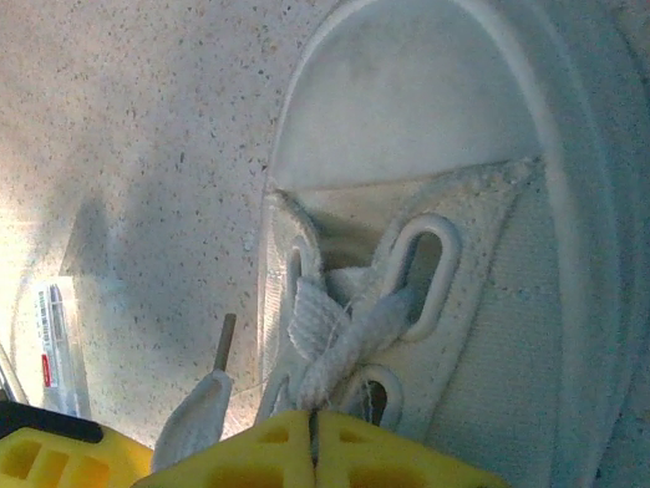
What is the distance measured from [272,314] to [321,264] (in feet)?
0.09

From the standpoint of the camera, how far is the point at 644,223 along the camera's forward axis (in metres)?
0.10

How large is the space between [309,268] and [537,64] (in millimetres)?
61

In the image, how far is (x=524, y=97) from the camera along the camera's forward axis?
0.09m

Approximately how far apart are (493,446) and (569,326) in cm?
2.5

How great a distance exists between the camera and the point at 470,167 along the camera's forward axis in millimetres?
87

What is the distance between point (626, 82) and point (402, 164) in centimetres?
4.9

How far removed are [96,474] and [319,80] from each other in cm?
12.9

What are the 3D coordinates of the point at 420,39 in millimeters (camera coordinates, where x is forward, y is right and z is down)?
(92, 18, -38)

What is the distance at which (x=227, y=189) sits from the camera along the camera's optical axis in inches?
8.50

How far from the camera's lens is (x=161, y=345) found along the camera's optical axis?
264 mm

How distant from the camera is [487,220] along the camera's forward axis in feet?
0.28

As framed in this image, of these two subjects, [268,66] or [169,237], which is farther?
[169,237]

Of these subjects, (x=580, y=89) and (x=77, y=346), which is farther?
(x=77, y=346)

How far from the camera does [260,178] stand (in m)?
0.20

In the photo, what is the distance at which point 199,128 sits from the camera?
0.23m

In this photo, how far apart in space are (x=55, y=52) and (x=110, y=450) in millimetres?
314

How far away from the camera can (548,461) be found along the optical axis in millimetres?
86

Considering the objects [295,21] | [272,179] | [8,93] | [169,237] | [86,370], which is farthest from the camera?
[8,93]

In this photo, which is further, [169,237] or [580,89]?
[169,237]

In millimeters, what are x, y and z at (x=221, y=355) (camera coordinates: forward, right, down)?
(221, -48, 51)

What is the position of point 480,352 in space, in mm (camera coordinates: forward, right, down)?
(87, 28, 19)

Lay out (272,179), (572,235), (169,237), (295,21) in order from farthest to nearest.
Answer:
(169,237)
(295,21)
(272,179)
(572,235)
